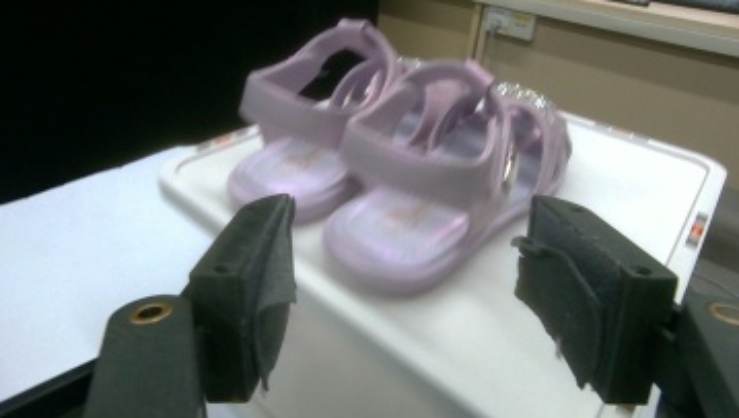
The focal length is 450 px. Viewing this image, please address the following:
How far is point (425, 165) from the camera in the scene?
16.1 centimetres

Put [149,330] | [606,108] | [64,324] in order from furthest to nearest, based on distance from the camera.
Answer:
[606,108]
[64,324]
[149,330]

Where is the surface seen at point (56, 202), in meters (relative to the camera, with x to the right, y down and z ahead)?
(-0.341, -0.007, 0.483)

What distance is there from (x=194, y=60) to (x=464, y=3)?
98.1cm

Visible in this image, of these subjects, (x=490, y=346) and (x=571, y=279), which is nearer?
(x=571, y=279)

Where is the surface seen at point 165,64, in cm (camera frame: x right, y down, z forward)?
(-48.8, -34.6, 105.6)

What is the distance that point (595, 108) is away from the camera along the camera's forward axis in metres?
1.47

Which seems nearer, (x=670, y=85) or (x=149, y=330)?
(x=149, y=330)

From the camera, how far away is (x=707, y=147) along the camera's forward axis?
4.341 feet

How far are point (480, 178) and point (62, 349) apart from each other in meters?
0.35

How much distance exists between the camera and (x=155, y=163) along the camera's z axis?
562mm

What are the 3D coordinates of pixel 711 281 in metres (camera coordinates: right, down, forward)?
(1.160, 0.244, 1.519)

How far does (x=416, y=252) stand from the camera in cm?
18.7

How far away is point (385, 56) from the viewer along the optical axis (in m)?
0.21

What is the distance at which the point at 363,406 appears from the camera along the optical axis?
309mm

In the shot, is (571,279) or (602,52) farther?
(602,52)

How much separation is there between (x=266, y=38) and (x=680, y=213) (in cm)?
121.5

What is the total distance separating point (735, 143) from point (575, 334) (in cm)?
158.2

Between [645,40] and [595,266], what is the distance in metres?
1.52

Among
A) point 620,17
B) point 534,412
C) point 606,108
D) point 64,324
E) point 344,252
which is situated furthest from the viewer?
point 606,108

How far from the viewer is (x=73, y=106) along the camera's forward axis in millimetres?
934

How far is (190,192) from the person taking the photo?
21.9cm

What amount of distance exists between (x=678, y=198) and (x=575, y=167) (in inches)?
2.19
